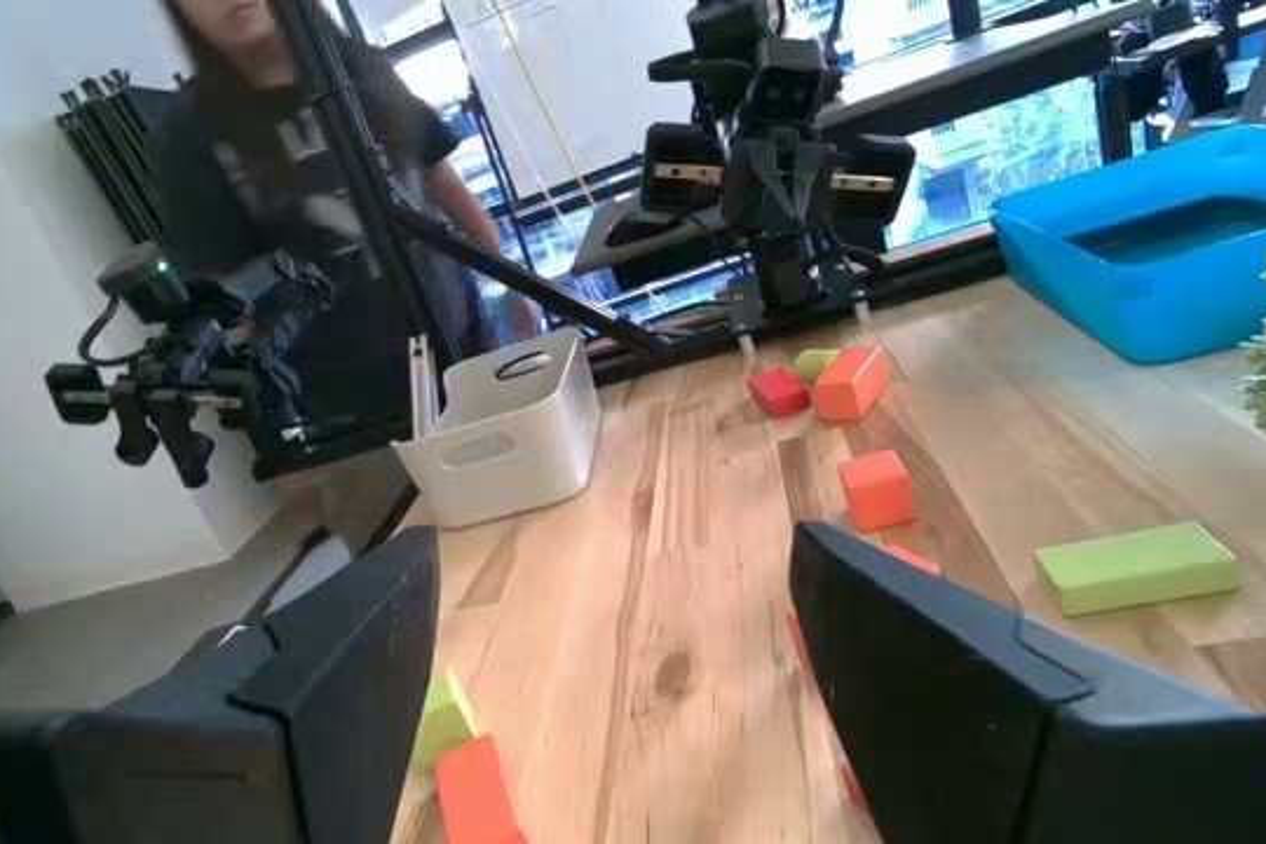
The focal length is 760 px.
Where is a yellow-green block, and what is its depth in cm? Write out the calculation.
Pixel: (1164, 563)
Edges: (1132, 533), (1144, 603)
Apparent size = √((1144 − 1132)² + (603 − 533)²) = 71 px
Actual size ≈ 3.0 cm
Distance from the camera = focal length × actual size / apparent size = 760 × 3.0 / 71 = 32.1 cm
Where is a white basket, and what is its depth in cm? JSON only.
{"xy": [498, 465], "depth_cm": 55.9}
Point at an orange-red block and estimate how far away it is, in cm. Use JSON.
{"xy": [852, 385], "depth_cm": 51.7}
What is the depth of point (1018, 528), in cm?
36.8
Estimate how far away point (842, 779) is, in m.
0.28
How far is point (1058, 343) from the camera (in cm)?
52.5
